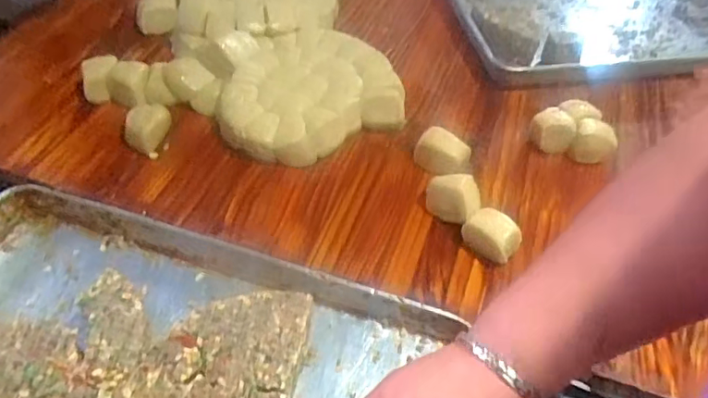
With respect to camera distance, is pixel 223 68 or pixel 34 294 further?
pixel 223 68

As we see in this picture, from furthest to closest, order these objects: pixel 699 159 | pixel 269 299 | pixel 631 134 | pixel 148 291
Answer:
pixel 631 134, pixel 148 291, pixel 269 299, pixel 699 159

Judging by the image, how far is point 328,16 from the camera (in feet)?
3.03

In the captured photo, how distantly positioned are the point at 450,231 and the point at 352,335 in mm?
178

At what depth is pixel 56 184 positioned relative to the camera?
69.6 centimetres

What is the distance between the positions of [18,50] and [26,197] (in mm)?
333

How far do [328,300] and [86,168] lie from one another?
37.2cm

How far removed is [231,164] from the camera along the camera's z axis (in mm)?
734

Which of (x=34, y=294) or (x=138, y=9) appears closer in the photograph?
(x=34, y=294)

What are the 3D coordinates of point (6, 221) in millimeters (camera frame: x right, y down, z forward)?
(-436, 28, 681)

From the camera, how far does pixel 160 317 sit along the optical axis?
634mm

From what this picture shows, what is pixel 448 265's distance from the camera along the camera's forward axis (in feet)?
2.13

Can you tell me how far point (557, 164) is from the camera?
0.76 meters

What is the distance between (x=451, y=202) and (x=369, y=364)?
0.22m

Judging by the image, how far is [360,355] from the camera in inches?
23.60

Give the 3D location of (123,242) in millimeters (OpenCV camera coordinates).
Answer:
(-288, 54, 678)

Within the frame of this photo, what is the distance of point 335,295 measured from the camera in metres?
0.62

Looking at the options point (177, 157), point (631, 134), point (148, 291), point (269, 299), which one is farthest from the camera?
point (631, 134)

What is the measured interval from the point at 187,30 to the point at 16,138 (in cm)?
30.4

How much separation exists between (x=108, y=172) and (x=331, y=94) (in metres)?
0.32

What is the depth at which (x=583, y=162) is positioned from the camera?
0.76 m

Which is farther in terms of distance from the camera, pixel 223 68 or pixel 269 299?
pixel 223 68

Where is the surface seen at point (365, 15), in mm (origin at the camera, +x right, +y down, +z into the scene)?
(20, -325, 961)
